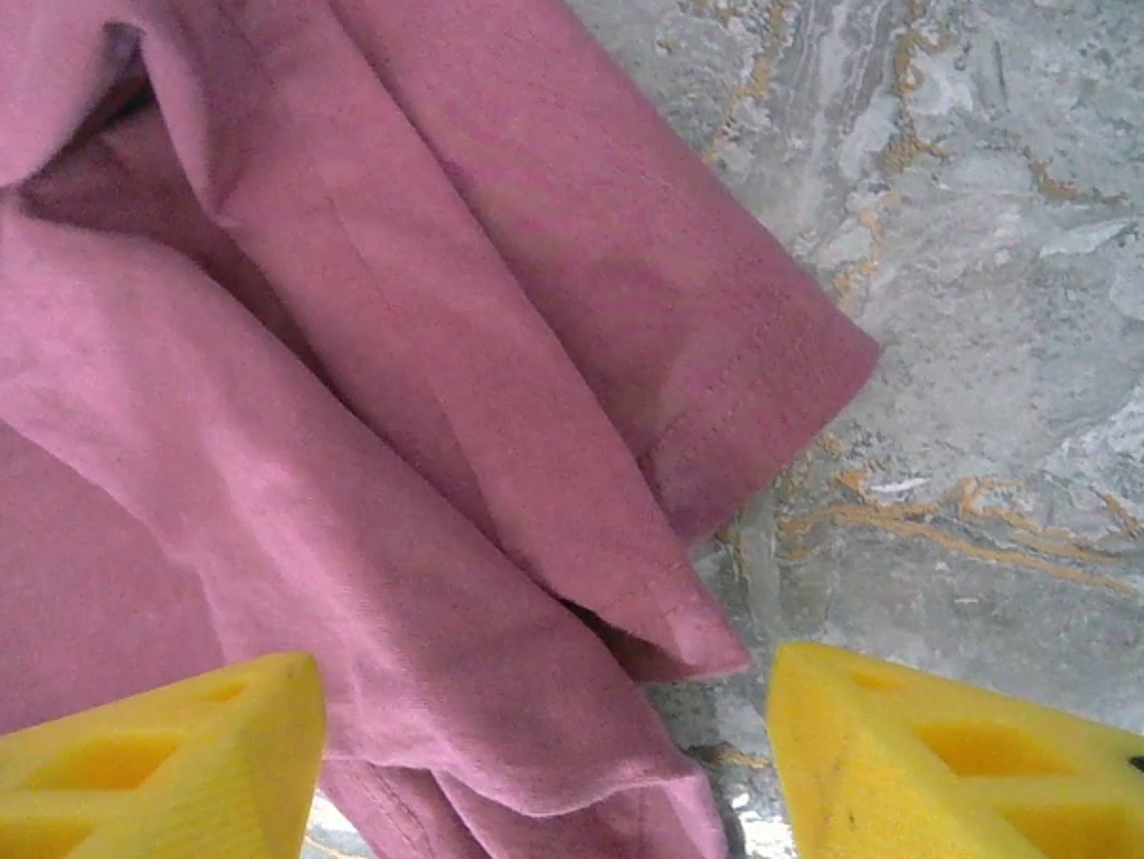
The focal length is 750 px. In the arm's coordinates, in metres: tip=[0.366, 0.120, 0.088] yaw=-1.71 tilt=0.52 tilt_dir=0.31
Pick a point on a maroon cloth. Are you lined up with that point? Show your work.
Maroon cloth: at (372, 353)
Going straight down, the gripper lands at: (606, 596)
Gap right in the image ≈ -0.049 m
Gap up in the image ≈ 0.048 m
Image right, in the arm's axes = (cos(yaw), sin(yaw)) = (cos(-1.71), sin(-1.71)) = (-0.139, -0.990)
Image up, in the arm's axes = (-sin(yaw), cos(yaw)) = (0.990, -0.139)
Move = gap right * image right + gap up * image up = -0.049 * (-0.139, -0.990) + 0.048 * (0.990, -0.139) = (0.054, 0.042) m
Goal = tip + move = (0.366, 0.120) + (0.054, 0.042) = (0.420, 0.162) m
Distance to move = sqrt(0.054^2 + 0.042^2) = 0.068 m
Lined up (within 0.02 m)? 0.068 >= 0.02, so no
